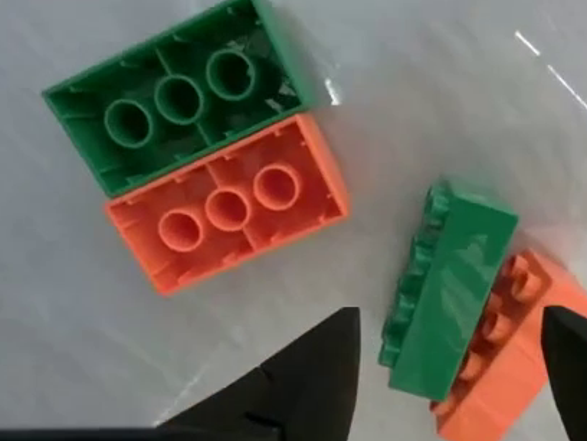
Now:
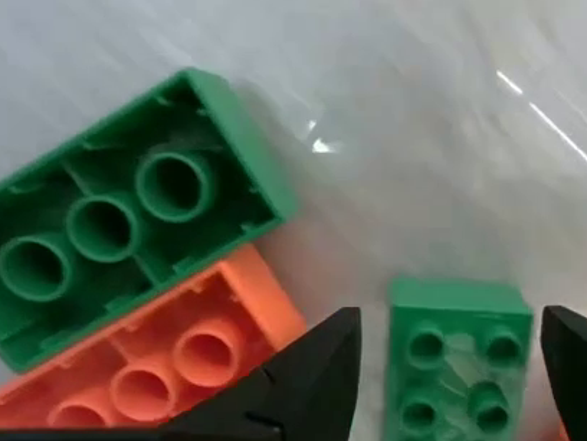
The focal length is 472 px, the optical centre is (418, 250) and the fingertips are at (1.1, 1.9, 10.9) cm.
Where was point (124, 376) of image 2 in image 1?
[216, 195]
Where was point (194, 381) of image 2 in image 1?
[266, 204]
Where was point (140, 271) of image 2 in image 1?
[200, 134]
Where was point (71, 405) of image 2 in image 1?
[176, 212]
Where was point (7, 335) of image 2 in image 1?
[105, 169]
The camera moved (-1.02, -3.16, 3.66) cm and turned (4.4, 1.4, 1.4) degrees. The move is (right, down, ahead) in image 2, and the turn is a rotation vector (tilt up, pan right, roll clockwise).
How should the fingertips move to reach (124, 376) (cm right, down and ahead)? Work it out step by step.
Same point in image 1: (216, 195)
Lens distortion: small
Without the rotation = (216, 195) rotated by (-4.4, -1.4, -1.4) degrees = (203, 236)
Shift in y = 236 - 376 = -140 px
Pixels from centre = 236 - 250 = -14 px
Depth = (focal length * move down - pixels from centre * move ahead) / shift = (472 * (-3.16) - (-14) * 3.66) / (-140) = (-1491.52 - (-51.24)) / (-140) = -1440.28 / (-140) = 10.3 cm
Right of the camera = (x - centre x) * depth / focal length = (124 - 418) * 10.3 / 472 = -6.4 cm
Down from the camera = (y - centre y) * depth / focal length = (376 - 250) * 10.3 / 472 = 2.7 cm
From the fingertips = (right, down, depth) - fingertips = (-6.4, 2.7, 10.3) - (1.1, 1.9, 10.9) = (-7.5, 0.8, -0.6) cm
Between the fingers? no
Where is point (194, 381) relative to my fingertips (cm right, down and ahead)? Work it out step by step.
Same point in image 1: (266, 204)
Lens distortion: small
Without the rotation = (266, 204) rotated by (-4.4, -1.4, -1.4) degrees = (253, 244)
Shift in y = 244 - 381 = -137 px
Pixels from centre = 244 - 250 = -6 px
Depth = (focal length * move down - pixels from centre * move ahead) / shift = (472 * (-3.16) - (-6) * 3.66) / (-137) = (-1491.52 - (-21.96)) / (-137) = -1469.56 / (-137) = 10.7 cm
Right of the camera = (x - centre x) * depth / focal length = (194 - 418) * 10.7 / 472 = -5.1 cm
Down from the camera = (y - centre y) * depth / focal length = (381 - 250) * 10.7 / 472 = 3.0 cm
From the fingertips = (right, down, depth) - fingertips = (-5.1, 3.0, 10.7) - (1.1, 1.9, 10.9) = (-6.2, 1.1, -0.2) cm
Between the fingers? no
